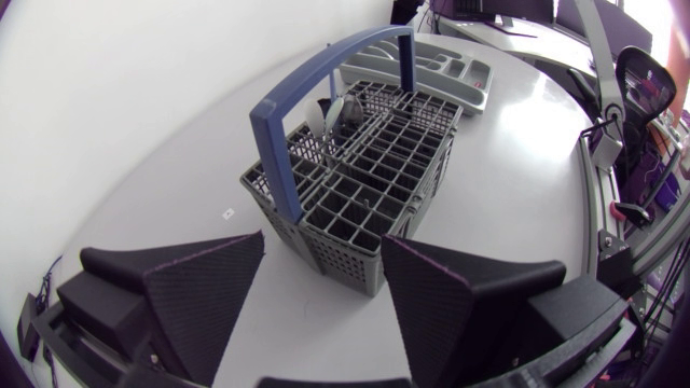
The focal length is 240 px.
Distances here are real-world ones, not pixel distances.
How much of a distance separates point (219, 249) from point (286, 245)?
9.32 inches

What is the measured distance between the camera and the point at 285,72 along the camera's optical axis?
69.1 centimetres

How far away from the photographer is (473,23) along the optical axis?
41.35 inches

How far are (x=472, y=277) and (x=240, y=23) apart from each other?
77.4cm

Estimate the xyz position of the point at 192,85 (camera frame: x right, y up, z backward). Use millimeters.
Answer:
(-389, 246, -554)

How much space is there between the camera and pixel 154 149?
524 millimetres

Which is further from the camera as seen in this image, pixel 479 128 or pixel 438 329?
pixel 479 128

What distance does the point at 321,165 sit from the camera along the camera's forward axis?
214mm

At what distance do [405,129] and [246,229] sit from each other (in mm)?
246

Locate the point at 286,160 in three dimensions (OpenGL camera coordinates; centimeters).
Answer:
(-2.9, 0.9, -14.5)

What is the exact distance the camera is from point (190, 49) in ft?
1.635

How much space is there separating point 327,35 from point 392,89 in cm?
75.1

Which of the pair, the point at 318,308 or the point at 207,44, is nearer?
the point at 318,308

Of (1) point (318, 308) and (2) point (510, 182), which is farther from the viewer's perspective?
(2) point (510, 182)

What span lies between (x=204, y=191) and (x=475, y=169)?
1.493 ft

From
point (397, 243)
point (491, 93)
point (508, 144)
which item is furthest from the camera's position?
point (491, 93)

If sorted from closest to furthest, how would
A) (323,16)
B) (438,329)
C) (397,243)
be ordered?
(438,329) < (397,243) < (323,16)

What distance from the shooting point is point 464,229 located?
0.277m

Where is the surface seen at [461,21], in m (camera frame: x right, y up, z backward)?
(0.731, 0.891, -1.060)

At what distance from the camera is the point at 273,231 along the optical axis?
0.316 m

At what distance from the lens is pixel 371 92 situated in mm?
300

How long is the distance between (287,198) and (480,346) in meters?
0.140

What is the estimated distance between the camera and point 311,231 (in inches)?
6.89
